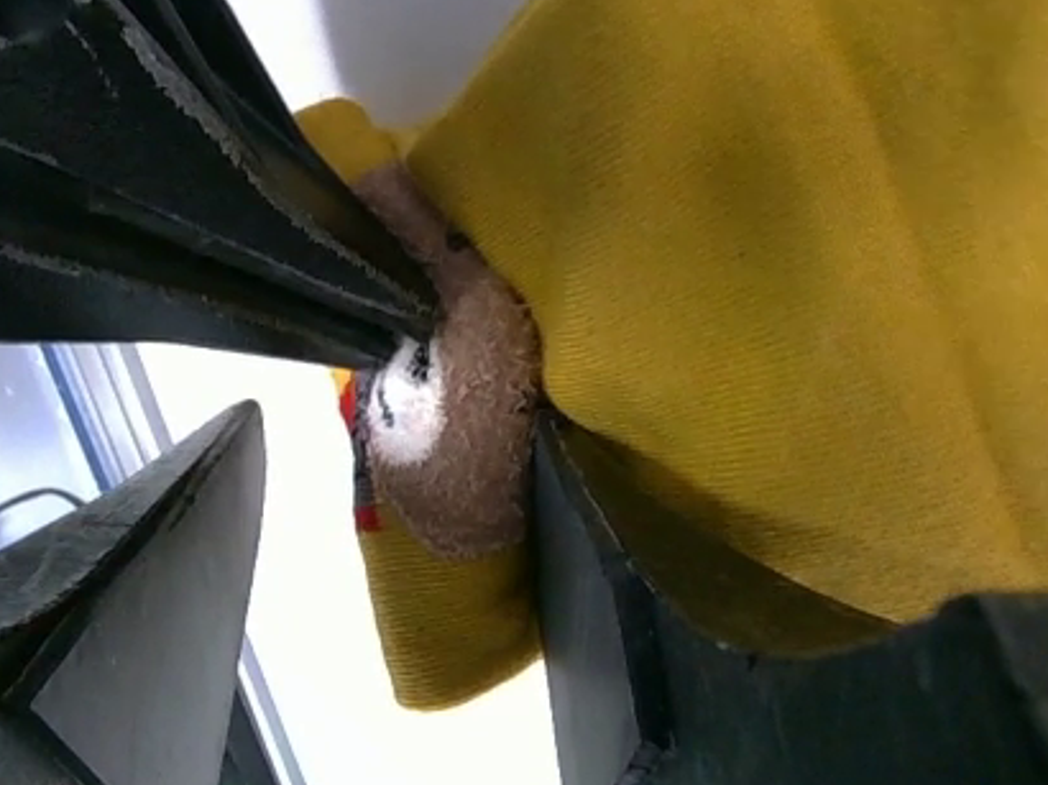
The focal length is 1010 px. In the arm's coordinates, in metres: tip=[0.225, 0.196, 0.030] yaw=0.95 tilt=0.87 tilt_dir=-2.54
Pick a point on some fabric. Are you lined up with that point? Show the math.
Fabric: at (842, 167)
Spot straight below the gripper: (391, 426)
Error right in the image ~ 0.051 m
Error up in the image ~ 0.057 m
Image right, in the arm's axes = (cos(yaw), sin(yaw)) = (cos(0.95), sin(0.95)) = (0.582, 0.813)
Image up, in the arm's axes = (-sin(yaw), cos(yaw)) = (-0.813, 0.582)
Move = error right * image right + error up * image up = 0.051 * (0.582, 0.813) + 0.057 * (-0.813, 0.582) = (-0.017, 0.075) m
Target = tip + move = (0.225, 0.196) + (-0.017, 0.075) = (0.208, 0.271) m
Distance to move = sqrt((-0.017)**2 + 0.075**2) = 0.077 m
Lined up (within 0.02 m)? 0.077 >= 0.02, so no
